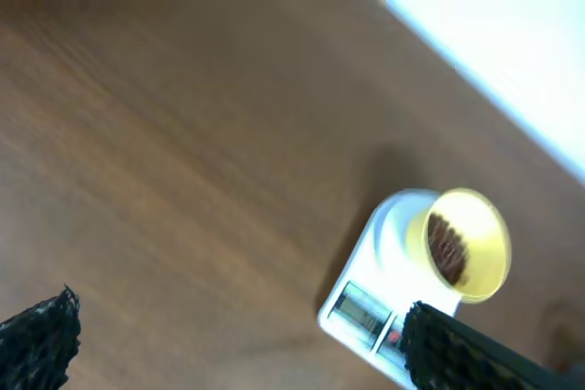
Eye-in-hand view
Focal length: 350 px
left or right of the gripper, the scale at <366, 309>? Right, no doubt.
How far does the hand have to reach forward to get level with the scale at <366, 309>? 23.4 cm from the fingertips.
